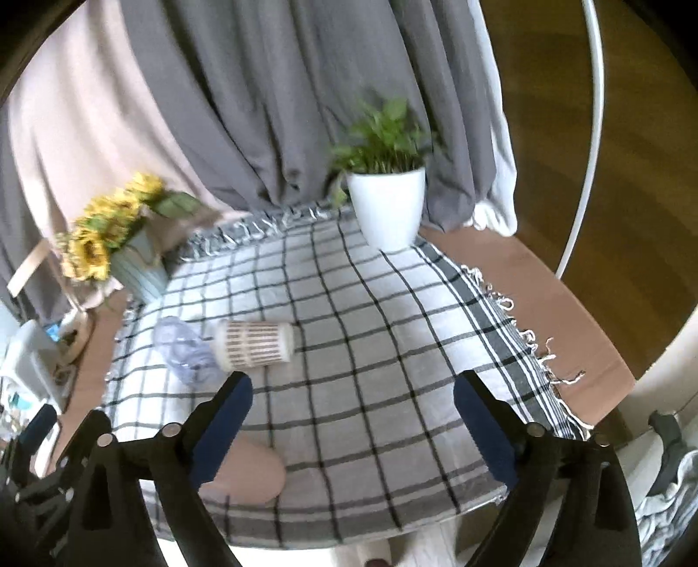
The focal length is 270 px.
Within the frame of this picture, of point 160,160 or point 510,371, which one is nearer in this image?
point 510,371

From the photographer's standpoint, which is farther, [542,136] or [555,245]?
[555,245]

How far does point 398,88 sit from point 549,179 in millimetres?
321

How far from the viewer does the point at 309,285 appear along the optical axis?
0.459m

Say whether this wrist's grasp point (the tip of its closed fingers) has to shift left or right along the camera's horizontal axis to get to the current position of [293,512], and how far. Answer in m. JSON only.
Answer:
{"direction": "left", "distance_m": 0.062}

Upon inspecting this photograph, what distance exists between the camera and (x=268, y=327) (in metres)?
0.326

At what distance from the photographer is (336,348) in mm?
358

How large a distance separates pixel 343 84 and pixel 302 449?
2.017ft

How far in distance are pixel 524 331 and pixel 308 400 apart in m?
0.313

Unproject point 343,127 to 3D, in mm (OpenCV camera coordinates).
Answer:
(-18, -384, 510)

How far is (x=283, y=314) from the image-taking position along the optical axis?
1.369 feet

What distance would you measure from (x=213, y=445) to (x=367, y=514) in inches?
8.69

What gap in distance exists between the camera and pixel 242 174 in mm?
506

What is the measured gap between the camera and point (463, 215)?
0.507m

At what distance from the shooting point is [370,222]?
0.471m

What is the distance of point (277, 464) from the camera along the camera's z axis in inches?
9.48

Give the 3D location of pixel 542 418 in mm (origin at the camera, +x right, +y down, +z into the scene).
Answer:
(227, 141, 236)

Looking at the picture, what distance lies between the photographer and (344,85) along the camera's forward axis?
408mm

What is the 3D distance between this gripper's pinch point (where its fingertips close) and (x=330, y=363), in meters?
0.221

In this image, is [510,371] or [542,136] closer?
[510,371]

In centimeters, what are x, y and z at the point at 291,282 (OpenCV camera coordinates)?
(-10.9, -3.0, 47.2)

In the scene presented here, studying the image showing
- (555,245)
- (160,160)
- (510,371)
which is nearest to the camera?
(510,371)

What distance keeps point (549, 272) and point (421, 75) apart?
442 millimetres

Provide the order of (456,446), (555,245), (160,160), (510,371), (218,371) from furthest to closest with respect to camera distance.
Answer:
1. (160,160)
2. (555,245)
3. (218,371)
4. (510,371)
5. (456,446)

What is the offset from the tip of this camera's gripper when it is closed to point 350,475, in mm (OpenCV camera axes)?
(-3, 147, 107)

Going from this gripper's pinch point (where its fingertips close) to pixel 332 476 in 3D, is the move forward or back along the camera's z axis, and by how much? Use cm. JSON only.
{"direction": "forward", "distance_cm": 10.8}

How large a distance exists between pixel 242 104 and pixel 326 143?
200 mm
